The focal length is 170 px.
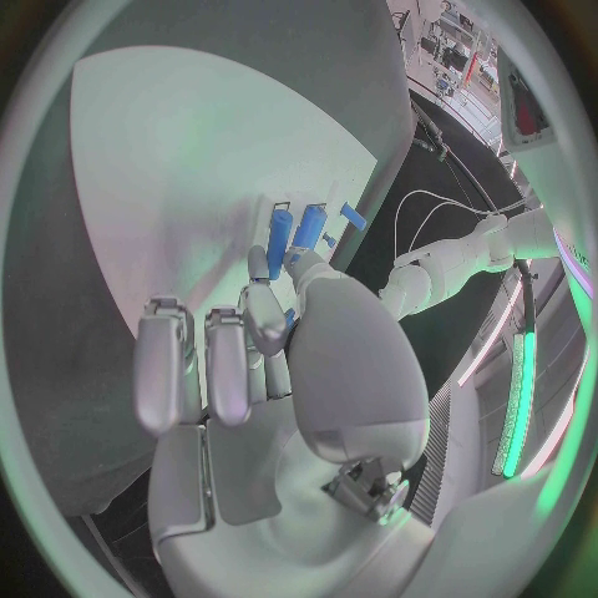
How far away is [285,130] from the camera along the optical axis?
95mm

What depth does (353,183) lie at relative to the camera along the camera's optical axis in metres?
0.233

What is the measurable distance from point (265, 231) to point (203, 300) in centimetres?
7.3

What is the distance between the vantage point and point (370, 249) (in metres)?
0.698

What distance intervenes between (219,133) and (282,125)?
46mm

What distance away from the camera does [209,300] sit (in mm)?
139

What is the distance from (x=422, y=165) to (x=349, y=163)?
0.596m

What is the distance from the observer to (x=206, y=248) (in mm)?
105

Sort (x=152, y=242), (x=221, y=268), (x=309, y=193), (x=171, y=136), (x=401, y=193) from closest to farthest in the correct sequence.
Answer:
1. (x=171, y=136)
2. (x=152, y=242)
3. (x=221, y=268)
4. (x=309, y=193)
5. (x=401, y=193)

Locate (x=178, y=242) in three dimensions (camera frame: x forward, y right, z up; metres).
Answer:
(0.085, -0.068, 0.027)

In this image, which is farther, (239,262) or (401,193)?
(401,193)

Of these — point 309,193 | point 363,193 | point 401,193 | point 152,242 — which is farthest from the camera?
point 401,193

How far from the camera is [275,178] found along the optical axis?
117 mm

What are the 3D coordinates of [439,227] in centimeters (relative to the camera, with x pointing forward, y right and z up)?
(50.2, 59.2, 23.0)

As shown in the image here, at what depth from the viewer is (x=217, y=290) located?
14.0 cm

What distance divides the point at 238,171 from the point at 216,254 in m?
0.051

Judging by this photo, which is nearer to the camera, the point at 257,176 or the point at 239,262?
the point at 257,176

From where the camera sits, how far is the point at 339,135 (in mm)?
139

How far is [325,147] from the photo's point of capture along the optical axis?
13.7cm

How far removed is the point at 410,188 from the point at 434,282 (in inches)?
16.87

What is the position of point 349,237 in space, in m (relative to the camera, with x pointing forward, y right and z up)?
(0.434, 0.156, 0.134)

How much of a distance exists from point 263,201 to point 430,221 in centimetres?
72.6

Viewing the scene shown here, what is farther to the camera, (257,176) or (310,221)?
(310,221)
